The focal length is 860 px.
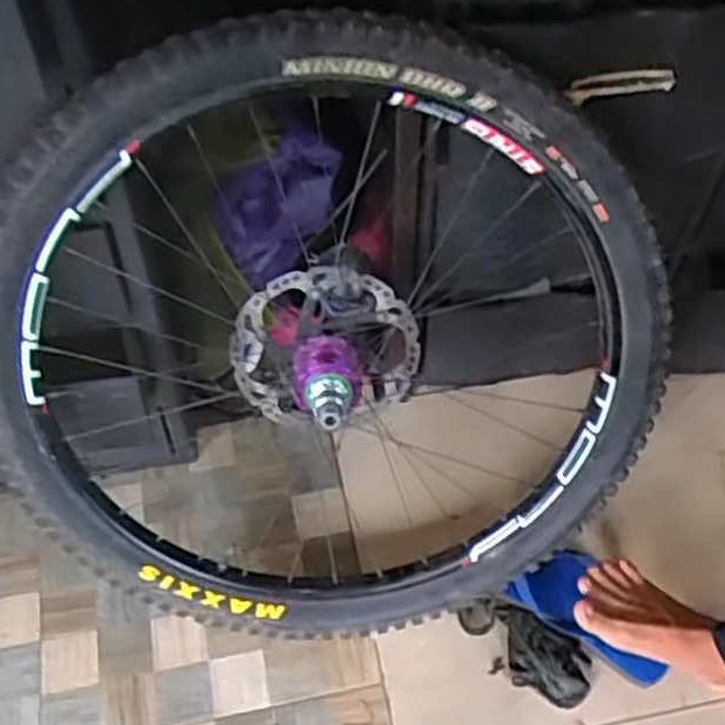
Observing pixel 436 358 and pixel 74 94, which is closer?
pixel 74 94

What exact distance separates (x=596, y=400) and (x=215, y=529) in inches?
21.27

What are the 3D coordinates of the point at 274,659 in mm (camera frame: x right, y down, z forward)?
(-105, 356, 1009)

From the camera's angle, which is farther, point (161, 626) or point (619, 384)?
point (161, 626)

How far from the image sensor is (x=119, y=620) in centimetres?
105.0

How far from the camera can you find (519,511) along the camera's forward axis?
97.2 cm

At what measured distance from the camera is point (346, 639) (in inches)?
39.81

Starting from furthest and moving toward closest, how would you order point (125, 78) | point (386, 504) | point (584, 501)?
point (386, 504)
point (584, 501)
point (125, 78)

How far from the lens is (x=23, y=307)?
0.799m

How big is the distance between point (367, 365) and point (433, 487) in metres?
0.236

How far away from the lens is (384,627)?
101.6cm

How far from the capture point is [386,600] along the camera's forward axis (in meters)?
1.003

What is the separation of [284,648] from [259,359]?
1.174ft

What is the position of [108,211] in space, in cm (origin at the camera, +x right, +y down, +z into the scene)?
(-24.6, -14.6, 83.8)

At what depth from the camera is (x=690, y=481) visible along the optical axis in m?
1.210

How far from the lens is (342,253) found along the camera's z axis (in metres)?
1.102

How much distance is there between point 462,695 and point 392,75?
696 millimetres

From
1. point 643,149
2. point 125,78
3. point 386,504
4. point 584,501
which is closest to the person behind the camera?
point 125,78

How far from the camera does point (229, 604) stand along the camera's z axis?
98.3cm

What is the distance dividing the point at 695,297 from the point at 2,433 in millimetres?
812

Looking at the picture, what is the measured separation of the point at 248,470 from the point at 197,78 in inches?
24.04

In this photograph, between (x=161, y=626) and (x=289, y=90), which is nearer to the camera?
(x=289, y=90)

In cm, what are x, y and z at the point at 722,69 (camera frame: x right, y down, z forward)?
(33.7, -27.4, 81.4)
